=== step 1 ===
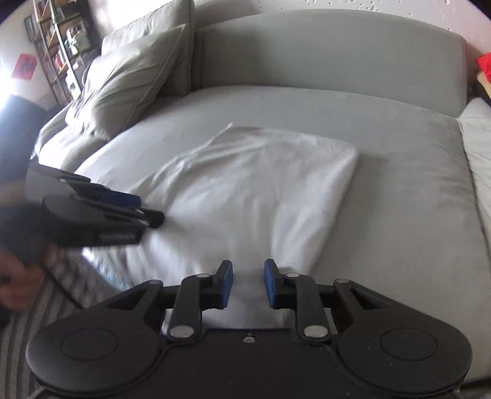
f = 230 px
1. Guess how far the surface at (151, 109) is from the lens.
641 mm
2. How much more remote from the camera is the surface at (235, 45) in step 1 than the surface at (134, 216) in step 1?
436 mm
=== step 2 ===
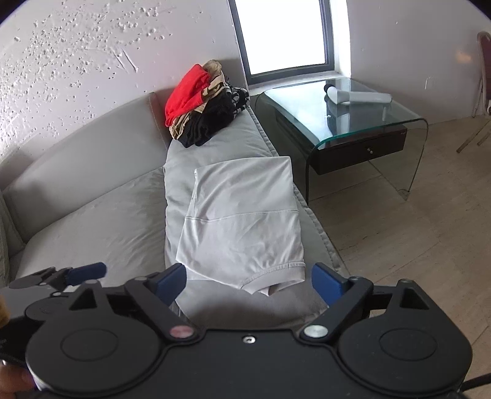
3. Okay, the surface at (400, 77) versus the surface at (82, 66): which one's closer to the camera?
The surface at (82, 66)
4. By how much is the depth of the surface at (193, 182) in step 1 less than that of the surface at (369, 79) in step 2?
646 mm
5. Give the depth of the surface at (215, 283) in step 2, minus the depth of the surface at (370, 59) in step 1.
-71 mm
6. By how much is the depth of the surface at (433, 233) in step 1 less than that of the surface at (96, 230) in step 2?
411 mm
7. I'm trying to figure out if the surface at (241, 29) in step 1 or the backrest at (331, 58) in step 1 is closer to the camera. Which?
The backrest at (331, 58) in step 1
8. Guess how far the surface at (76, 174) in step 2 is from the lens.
669 mm
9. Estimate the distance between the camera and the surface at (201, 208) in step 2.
432 mm
